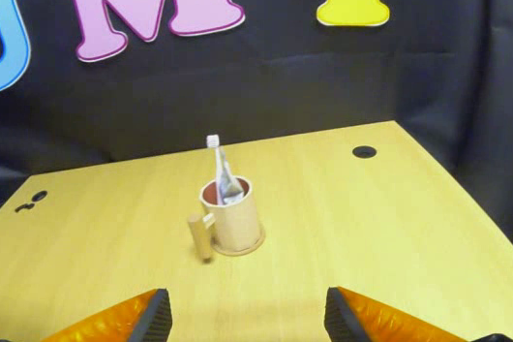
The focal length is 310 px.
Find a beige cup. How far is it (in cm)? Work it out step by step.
Location: (226, 231)
Edge pixels: (190, 227), (256, 210)
Apparent span = sqrt((256 - 190)^2 + (227 - 210)^2) = 68 px
Physical span ≈ 9.6 cm
Distance from the camera = focal length * physical span / apparent span = 310 * 9.6 / 68 = 43.8 cm
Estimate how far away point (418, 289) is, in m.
0.320
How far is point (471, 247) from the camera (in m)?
0.349
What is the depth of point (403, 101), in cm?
69.6
